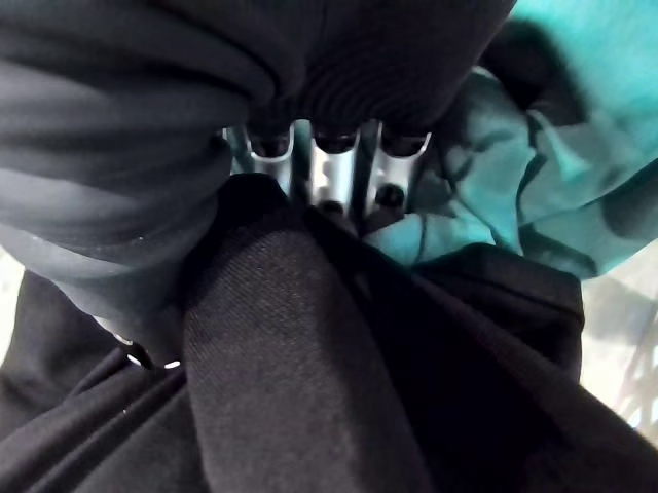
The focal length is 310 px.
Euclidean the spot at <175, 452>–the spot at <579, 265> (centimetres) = 13.0
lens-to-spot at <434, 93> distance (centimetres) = 7.0
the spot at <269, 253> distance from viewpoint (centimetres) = 6.4
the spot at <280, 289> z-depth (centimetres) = 6.1
